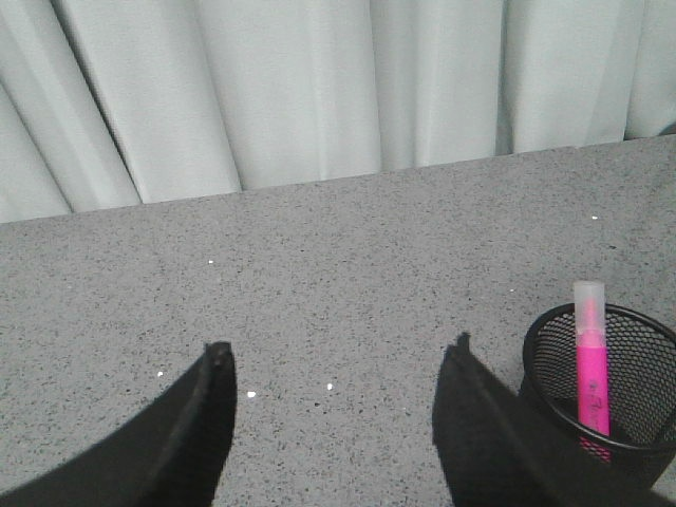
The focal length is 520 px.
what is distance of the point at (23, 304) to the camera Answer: 460 mm
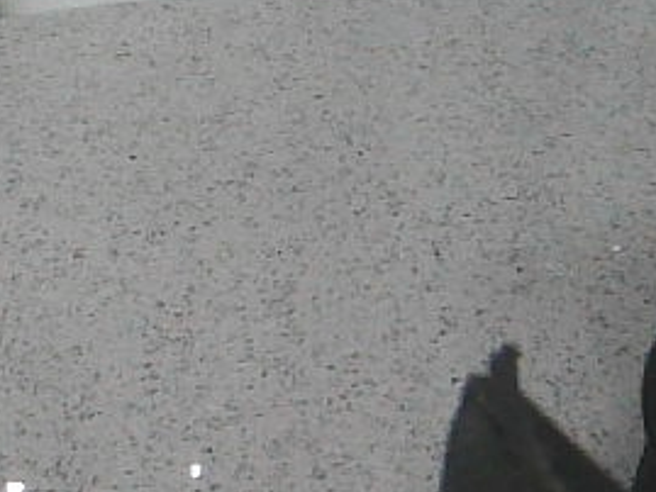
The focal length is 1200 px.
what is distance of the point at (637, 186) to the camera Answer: 477 mm
